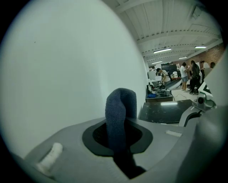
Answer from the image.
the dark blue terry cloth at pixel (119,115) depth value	76 millimetres.
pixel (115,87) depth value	179 millimetres.
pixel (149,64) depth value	4268 millimetres.
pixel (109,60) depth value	165 millimetres.
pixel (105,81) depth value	140 millimetres.
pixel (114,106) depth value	83 millimetres.
